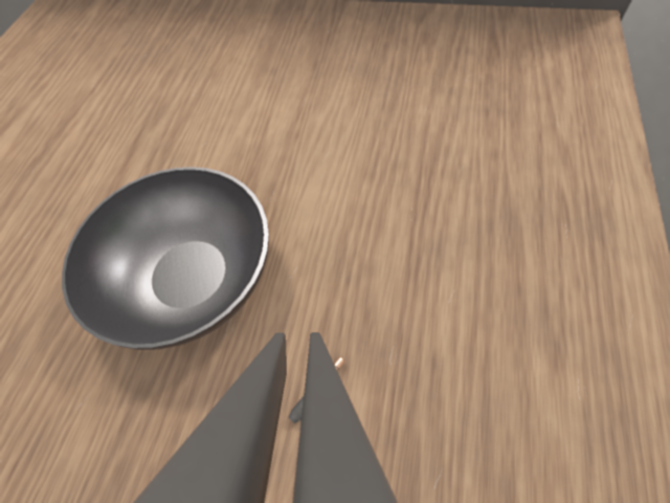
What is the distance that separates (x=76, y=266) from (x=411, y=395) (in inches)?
13.58

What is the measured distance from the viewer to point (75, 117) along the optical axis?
0.598 meters

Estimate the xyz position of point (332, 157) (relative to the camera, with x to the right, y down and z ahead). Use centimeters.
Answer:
(-0.3, -11.7, 52.4)

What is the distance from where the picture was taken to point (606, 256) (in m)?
0.429

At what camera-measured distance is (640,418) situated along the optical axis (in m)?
0.353

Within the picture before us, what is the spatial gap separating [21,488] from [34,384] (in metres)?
0.091

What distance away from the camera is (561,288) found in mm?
415

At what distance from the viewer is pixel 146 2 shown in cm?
73.6

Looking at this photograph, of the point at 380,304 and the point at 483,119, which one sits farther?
the point at 483,119

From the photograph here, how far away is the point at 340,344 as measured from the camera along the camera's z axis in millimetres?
404

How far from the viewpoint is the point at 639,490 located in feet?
1.075

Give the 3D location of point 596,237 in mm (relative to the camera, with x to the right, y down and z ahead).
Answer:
(274, -15, 441)

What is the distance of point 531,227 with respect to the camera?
45.2cm

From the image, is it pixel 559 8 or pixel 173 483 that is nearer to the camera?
pixel 173 483

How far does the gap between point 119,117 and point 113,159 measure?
80 mm

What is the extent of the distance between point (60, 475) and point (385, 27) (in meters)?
0.687

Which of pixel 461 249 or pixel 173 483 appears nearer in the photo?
pixel 173 483

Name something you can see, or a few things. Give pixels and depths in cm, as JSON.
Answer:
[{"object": "bowl", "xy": [165, 259], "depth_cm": 46.3}]
